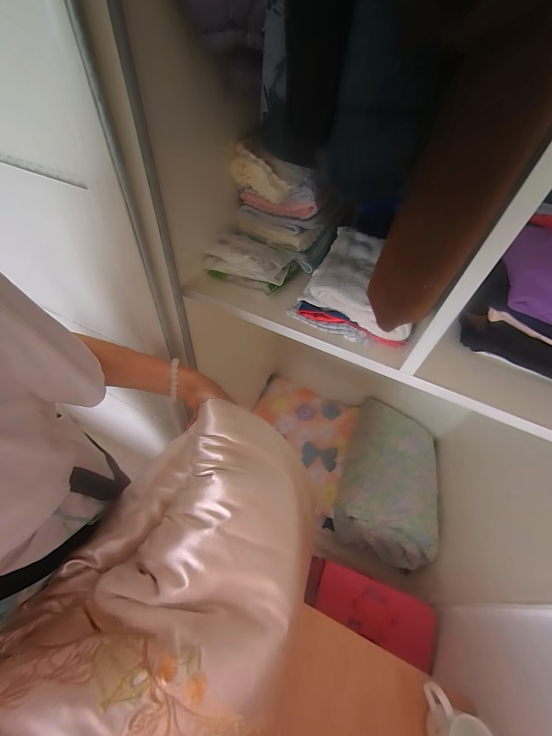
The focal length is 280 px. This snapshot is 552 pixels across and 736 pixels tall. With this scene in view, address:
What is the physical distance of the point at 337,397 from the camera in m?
1.276

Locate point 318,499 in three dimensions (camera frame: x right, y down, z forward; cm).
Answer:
(15.4, 47.4, 100.1)

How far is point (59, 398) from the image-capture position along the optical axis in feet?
1.049

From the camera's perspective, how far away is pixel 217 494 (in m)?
0.336

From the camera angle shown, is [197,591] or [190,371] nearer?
[197,591]

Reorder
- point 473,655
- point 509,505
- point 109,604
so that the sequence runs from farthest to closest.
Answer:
point 509,505 → point 473,655 → point 109,604

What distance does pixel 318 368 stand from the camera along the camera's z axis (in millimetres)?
1258

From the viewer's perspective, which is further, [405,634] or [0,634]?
[405,634]

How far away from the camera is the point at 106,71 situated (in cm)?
24.5

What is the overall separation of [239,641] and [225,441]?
0.684 feet

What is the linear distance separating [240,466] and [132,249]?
1.029 ft

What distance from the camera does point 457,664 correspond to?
692 millimetres

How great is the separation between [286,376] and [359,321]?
3.050 ft

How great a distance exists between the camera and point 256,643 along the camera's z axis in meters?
0.278

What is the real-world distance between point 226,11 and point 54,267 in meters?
0.433

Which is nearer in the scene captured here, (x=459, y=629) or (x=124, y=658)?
(x=124, y=658)

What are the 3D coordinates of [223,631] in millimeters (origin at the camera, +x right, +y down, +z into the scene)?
(-53, 264, 278)

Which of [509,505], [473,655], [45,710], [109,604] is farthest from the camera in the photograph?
[509,505]

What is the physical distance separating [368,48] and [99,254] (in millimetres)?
402

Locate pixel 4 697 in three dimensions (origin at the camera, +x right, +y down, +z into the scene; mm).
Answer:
(-203, 246, 207)

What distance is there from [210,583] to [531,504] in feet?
3.195

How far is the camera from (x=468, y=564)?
0.828 meters

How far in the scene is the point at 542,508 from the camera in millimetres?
778
